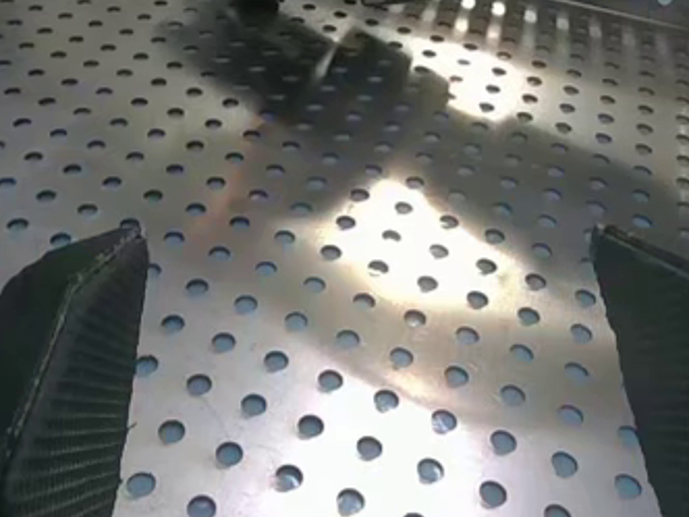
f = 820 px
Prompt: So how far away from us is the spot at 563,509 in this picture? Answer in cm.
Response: 19 cm

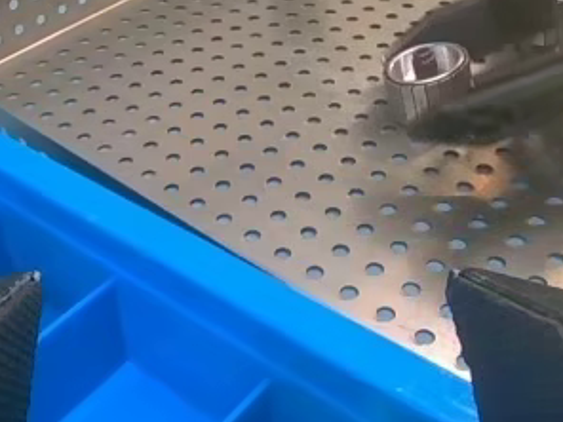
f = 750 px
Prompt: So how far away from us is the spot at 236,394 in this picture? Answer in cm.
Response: 20 cm

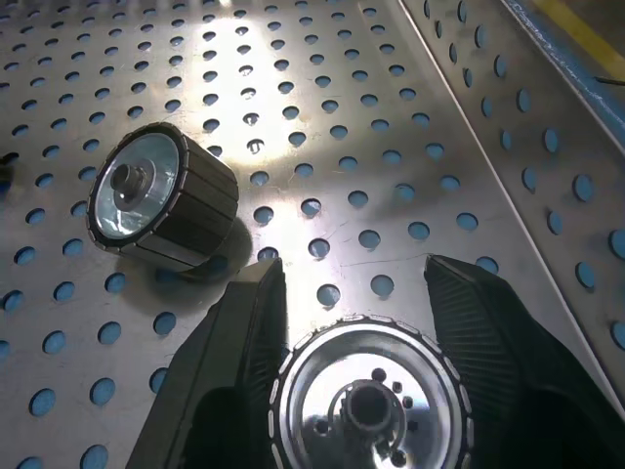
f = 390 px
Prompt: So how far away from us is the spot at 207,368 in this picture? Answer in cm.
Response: 7 cm

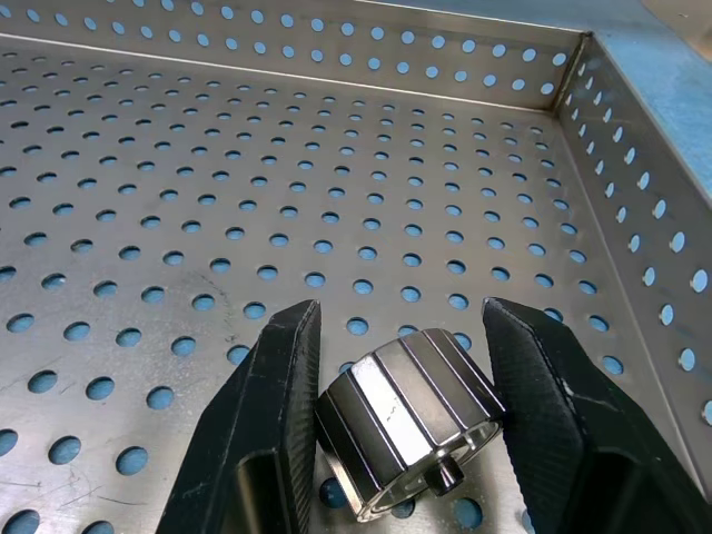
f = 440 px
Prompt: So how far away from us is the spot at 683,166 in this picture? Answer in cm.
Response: 14 cm

